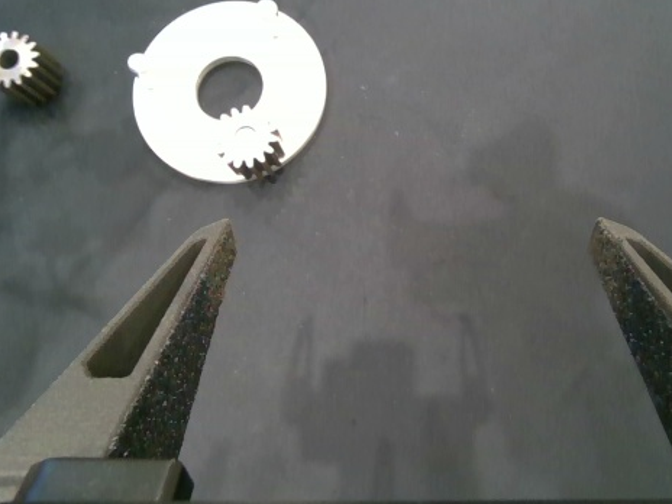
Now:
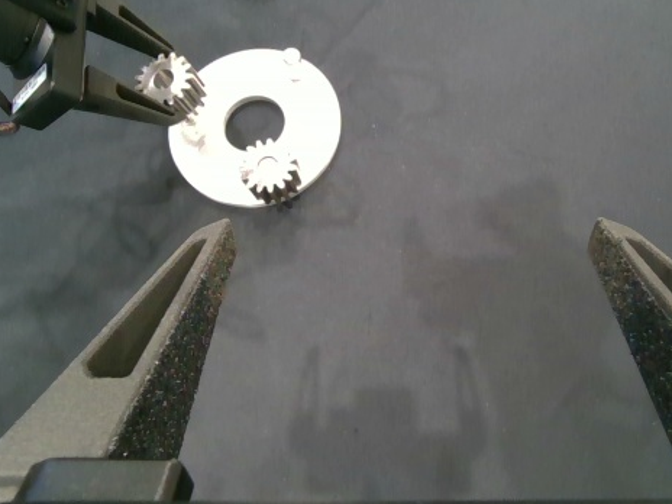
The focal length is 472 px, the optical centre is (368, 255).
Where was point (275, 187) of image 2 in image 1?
[256, 161]
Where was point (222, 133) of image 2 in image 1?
[194, 100]
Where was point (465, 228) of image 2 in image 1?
[466, 199]
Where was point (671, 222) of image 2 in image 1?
out of view
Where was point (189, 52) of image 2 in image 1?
[153, 7]
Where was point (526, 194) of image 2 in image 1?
[532, 161]
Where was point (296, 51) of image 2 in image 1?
[272, 3]
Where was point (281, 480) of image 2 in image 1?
[276, 475]
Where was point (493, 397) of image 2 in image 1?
[498, 382]
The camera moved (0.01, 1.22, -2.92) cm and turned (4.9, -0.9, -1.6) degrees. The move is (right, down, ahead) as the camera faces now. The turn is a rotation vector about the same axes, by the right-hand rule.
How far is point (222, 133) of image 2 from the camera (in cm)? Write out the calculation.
Match in image 1: (194, 100)
Lens distortion: small
Corrected for the turn = (194, 100) rotated by (-4.9, 0.9, 1.6) degrees = (210, 140)
Parallax in x = 210 - 222 = -12 px
Pixels from centre = 210 - 368 = -158 px
Depth = (focal length × move right - pixels from centre × move ahead) / parallax = (472 × 0.01 - (-158) × (-2.92)) / (-12) = (4.72 - 461.36) / (-12) = -456.64 / (-12) = 38.1 cm
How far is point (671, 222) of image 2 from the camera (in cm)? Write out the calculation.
Match in image 1: out of view, so can't triangulate
Depth by eye ≈ 34.6 cm
